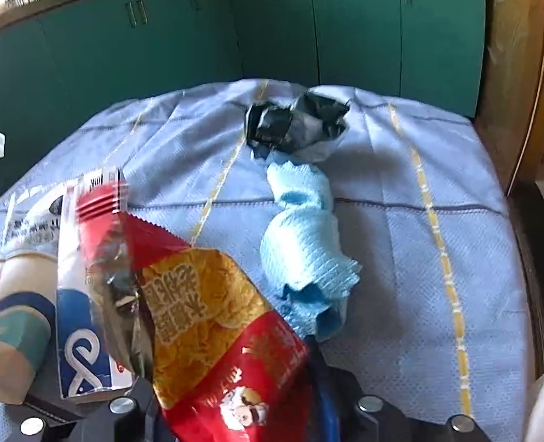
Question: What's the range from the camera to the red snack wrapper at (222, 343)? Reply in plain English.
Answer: Maybe 83mm.

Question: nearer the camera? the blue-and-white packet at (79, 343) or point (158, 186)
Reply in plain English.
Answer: That would be the blue-and-white packet at (79, 343).

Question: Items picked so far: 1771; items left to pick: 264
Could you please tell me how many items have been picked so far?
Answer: So far, 1771 items have been picked.

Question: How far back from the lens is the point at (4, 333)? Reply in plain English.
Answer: About 114mm.

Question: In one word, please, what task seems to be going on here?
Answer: Tidying

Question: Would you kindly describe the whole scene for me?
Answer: A red and gold wrapper is close to the camera, near the dark gripper at the bottom edge. Behind it, a crumpled light-blue item and a crumpled dark wrapper lie on a blue cloth with yellow lines, while a blue-and-white packet and a pale rounded item sit to the left. Dark green panels stand in the background.

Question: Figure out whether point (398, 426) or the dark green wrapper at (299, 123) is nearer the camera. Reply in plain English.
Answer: Point (398, 426), it seems.

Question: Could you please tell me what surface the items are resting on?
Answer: A blue cloth with yellow stripes.

